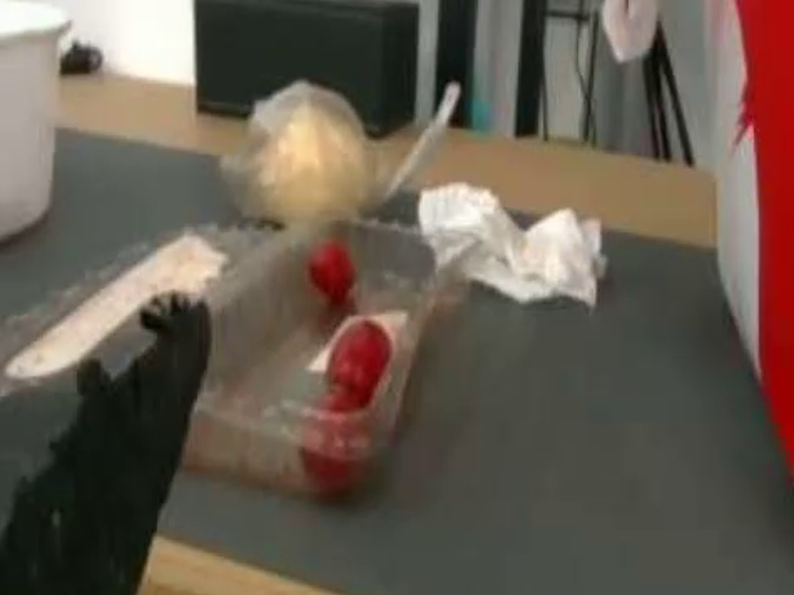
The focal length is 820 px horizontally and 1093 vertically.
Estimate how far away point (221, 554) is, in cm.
27.3
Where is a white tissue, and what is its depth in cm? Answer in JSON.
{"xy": [554, 259], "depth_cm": 48.2}
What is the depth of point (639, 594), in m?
0.275
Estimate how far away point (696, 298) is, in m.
0.499
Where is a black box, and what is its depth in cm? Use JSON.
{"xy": [263, 39], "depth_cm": 80.6}
